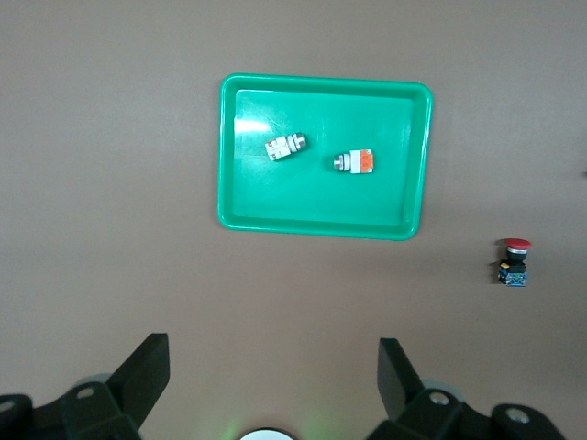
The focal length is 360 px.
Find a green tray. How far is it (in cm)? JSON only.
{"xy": [294, 194], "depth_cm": 61.1}
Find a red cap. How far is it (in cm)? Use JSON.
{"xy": [515, 243], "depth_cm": 59.3}
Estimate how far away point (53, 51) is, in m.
0.578
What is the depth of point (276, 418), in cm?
69.1
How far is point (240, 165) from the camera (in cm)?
60.4
